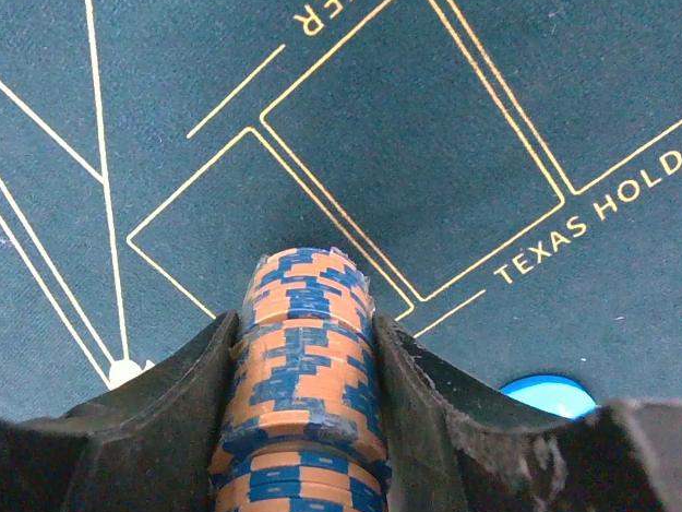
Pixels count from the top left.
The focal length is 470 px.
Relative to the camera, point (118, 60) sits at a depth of 5in.
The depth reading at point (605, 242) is 7in.
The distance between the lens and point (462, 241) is 7in.
